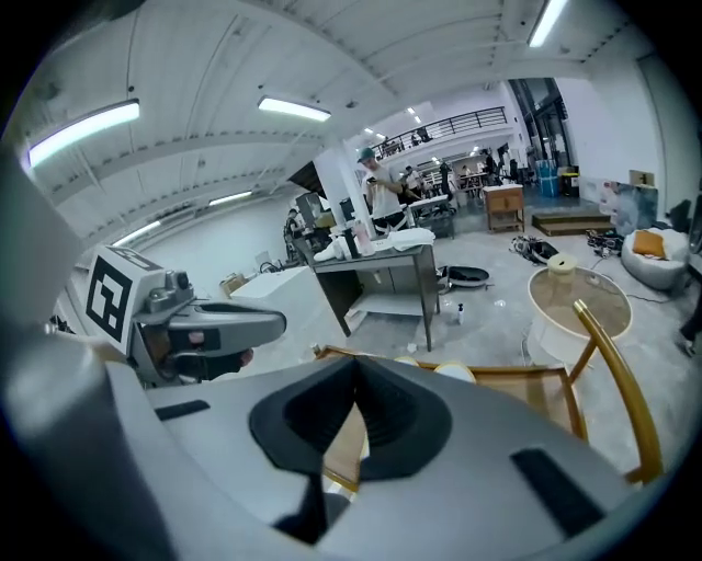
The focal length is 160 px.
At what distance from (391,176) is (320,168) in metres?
3.11

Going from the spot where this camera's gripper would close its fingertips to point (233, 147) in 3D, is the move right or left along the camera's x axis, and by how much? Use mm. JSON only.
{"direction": "left", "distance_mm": 2089}

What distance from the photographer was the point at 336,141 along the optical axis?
122.44 inches

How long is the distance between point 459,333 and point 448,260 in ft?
4.50

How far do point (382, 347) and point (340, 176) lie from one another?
411.7 cm

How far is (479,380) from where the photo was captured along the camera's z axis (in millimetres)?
264

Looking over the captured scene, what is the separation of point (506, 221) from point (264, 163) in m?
5.09

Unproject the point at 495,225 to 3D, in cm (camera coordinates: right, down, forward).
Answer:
(243.1, -91.2, 233.0)

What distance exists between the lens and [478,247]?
214.7cm

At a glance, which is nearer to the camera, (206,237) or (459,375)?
(459,375)

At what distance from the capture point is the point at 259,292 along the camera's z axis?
5.986 ft

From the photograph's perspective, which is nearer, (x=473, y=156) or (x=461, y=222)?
(x=461, y=222)

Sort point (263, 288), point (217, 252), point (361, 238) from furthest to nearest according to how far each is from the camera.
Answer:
point (217, 252) > point (263, 288) > point (361, 238)

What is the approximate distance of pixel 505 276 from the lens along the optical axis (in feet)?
4.54

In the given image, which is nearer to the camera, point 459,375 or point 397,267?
point 459,375

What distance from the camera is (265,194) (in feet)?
14.80

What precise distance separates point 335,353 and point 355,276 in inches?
45.81

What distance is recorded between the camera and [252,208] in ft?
14.25

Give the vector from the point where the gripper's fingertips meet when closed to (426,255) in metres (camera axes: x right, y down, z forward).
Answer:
(0.426, -0.181, 0.841)

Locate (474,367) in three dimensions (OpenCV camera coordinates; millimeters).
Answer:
(255, 196, 287)

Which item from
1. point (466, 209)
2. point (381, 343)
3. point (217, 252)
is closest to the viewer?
point (381, 343)

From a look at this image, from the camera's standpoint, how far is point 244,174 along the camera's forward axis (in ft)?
10.16

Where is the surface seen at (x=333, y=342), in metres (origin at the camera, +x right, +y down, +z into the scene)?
(-0.212, 0.620, 1.501)

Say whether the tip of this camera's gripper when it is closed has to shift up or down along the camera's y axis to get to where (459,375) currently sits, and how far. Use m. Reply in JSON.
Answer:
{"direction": "down", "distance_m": 0.151}

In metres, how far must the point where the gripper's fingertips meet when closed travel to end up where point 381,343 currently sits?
1.31

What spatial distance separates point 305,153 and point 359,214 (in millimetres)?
2127

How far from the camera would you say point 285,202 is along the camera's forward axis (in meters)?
5.12
